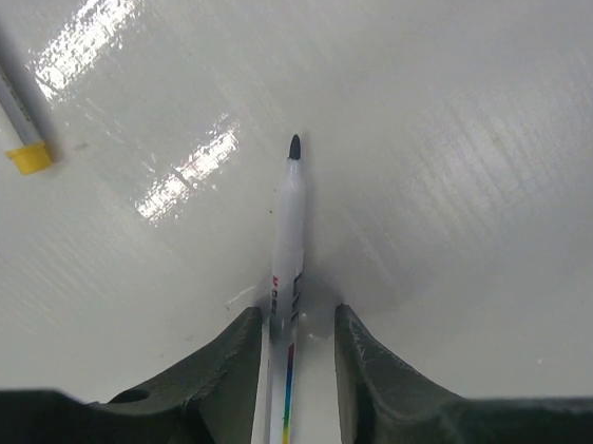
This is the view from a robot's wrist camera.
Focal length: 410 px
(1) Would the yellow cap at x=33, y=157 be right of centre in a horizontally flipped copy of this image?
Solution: yes
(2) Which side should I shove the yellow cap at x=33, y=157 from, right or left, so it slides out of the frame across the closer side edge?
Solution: right
